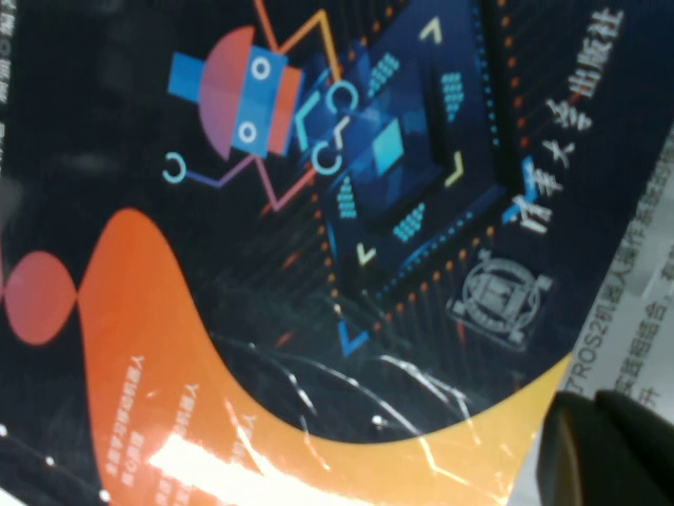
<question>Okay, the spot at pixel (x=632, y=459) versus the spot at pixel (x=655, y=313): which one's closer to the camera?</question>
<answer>The spot at pixel (x=632, y=459).</answer>
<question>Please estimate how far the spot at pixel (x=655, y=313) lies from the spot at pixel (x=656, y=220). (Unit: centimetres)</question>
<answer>Approx. 1.9 centimetres.</answer>
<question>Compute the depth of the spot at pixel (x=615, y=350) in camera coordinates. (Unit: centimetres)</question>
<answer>Approx. 13.2 centimetres.</answer>
